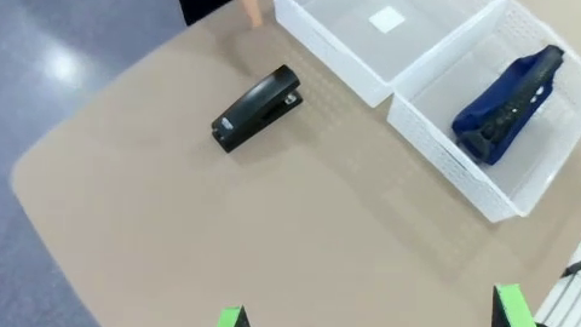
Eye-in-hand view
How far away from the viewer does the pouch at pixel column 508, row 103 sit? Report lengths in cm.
Roughly 49.3 cm.
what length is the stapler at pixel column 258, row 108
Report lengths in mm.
118 mm.
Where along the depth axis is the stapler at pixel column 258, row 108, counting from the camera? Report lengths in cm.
48.6 cm from the camera.
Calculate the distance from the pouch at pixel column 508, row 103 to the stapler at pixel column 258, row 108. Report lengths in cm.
Estimated: 29.4 cm.
